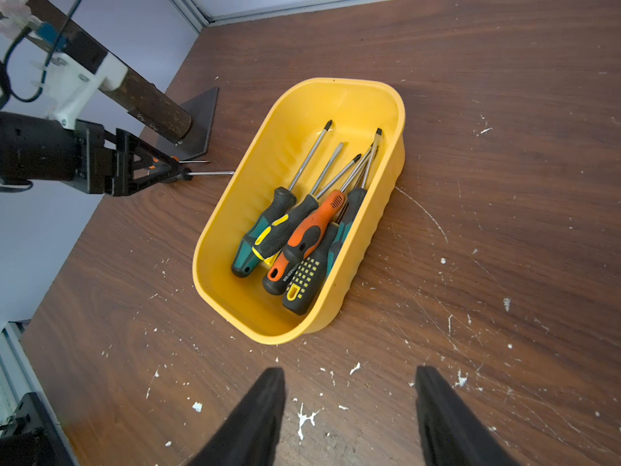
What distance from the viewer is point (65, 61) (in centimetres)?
33.7

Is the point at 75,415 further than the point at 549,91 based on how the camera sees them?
Yes

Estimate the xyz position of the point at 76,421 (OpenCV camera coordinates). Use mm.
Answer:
(-323, 245, 400)

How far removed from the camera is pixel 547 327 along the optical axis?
179 millimetres

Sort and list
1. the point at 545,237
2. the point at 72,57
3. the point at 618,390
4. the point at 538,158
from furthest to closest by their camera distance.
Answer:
the point at 72,57
the point at 538,158
the point at 545,237
the point at 618,390

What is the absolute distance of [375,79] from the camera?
35.5cm

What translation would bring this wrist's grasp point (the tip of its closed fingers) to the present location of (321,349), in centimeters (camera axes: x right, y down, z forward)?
(0.2, 5.7, 16.4)

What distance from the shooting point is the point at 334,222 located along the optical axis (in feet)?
0.946

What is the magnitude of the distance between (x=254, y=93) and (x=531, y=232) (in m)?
0.464

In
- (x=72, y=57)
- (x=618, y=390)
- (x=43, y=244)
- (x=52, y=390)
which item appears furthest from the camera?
(x=43, y=244)

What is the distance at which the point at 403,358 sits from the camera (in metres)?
0.220

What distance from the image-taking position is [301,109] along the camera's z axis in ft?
1.050

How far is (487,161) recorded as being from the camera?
24.2 centimetres

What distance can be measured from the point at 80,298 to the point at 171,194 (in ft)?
0.785

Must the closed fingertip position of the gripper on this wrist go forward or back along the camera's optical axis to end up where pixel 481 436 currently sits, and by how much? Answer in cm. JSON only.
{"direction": "back", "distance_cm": 3.6}

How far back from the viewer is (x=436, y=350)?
21.0cm

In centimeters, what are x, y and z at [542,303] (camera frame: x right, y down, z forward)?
(18.2, 5.2, 18.6)

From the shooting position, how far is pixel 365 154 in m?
0.304

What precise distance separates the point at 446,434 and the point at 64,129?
426mm

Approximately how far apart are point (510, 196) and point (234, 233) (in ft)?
0.943

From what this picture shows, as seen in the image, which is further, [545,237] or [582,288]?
[545,237]

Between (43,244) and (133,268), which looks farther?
(43,244)

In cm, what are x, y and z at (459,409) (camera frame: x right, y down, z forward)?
(4.1, 4.5, 6.7)

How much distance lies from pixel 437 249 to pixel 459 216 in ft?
0.119

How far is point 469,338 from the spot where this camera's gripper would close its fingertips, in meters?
0.164

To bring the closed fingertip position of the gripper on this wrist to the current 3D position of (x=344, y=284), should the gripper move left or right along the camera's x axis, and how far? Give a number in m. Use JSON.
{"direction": "right", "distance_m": 0.023}

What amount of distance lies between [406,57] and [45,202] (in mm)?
694
